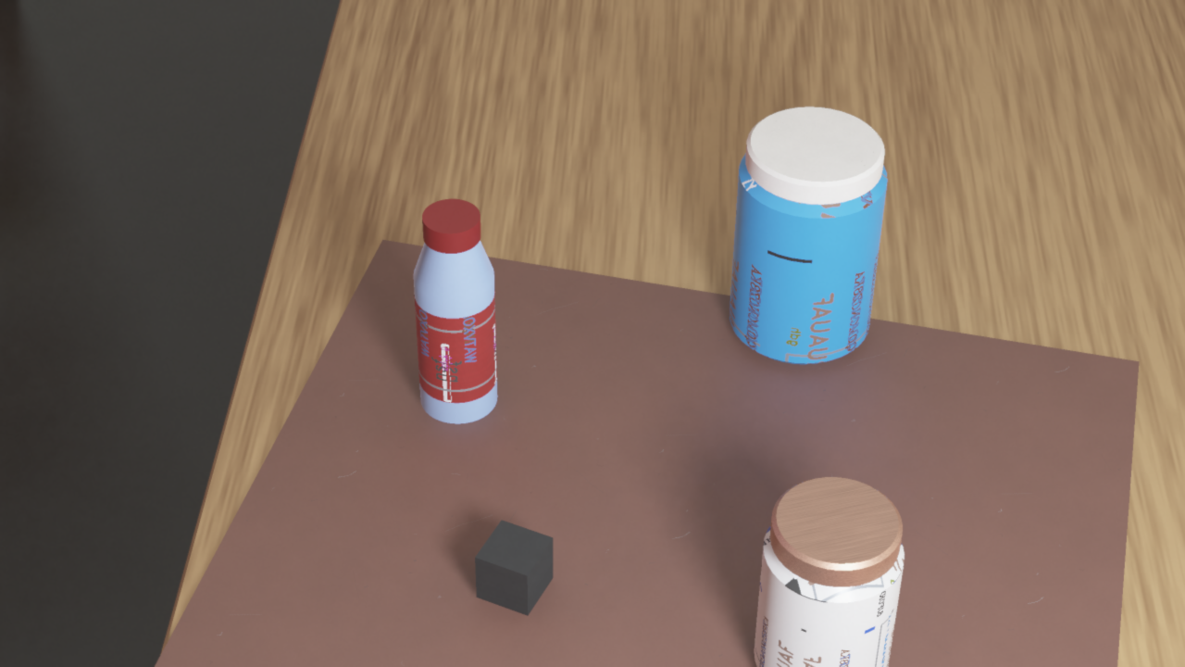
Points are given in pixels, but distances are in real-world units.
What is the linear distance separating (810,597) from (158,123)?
164.2cm

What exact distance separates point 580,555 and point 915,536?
0.173 metres

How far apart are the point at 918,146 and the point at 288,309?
422 millimetres

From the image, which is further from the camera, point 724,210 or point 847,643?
point 724,210

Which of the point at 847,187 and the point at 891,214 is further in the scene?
the point at 891,214

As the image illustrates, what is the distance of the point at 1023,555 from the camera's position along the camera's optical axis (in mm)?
1063

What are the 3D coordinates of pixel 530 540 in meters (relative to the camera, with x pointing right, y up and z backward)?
(-0.031, -0.102, -1.028)

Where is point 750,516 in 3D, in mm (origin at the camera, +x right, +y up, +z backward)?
(82, -95, -1083)

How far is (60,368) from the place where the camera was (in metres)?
2.088

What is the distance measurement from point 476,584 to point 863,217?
0.939 ft

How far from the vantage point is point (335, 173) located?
1314 millimetres

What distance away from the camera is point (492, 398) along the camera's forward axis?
44.84 inches

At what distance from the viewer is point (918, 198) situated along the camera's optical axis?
4.263ft

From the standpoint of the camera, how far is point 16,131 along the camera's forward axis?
94.68 inches

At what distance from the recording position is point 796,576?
0.938 metres

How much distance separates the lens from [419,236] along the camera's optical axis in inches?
49.80

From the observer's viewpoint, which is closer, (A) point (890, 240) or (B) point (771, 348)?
(B) point (771, 348)

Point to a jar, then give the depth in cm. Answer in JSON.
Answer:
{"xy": [807, 234], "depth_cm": 110.9}
